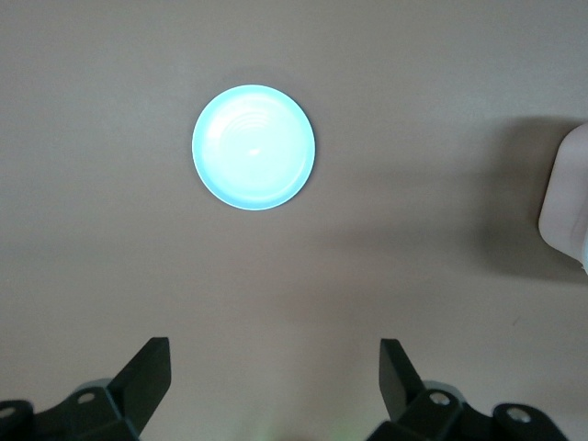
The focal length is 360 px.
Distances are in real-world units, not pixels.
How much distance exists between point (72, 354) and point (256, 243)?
0.40m

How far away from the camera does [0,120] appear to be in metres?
0.55

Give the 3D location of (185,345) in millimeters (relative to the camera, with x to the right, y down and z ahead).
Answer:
(-200, 217, 634)

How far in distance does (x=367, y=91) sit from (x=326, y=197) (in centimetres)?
17.2

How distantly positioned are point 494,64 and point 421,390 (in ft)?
1.82

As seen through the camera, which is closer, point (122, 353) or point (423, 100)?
point (423, 100)

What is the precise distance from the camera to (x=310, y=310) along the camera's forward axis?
0.61 metres

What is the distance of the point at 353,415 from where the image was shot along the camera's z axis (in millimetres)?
658

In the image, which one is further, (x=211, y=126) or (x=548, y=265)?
(x=548, y=265)

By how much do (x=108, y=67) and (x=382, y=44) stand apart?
1.345ft

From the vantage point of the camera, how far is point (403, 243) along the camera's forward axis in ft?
1.91

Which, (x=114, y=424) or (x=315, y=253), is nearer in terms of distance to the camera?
(x=114, y=424)

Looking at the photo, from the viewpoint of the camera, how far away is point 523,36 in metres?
0.51

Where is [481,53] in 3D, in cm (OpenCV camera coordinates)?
(27.0, -25.0, 51.6)

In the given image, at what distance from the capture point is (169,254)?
59.7 centimetres

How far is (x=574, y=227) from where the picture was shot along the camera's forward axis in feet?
1.54

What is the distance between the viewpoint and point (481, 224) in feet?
1.88
